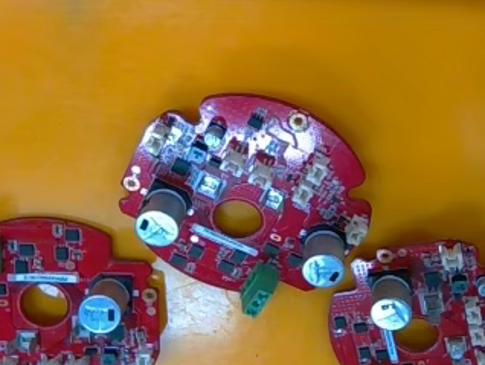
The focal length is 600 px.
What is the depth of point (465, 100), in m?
0.23
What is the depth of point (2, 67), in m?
0.22
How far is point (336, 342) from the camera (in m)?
0.26
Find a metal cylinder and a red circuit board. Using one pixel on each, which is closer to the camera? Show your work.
Metal cylinder: at (162, 217), depth ≈ 21.4 cm
Red circuit board: at (6, 358), depth ≈ 24.6 cm
Comparison: 21.4 < 24.6
Closer: metal cylinder
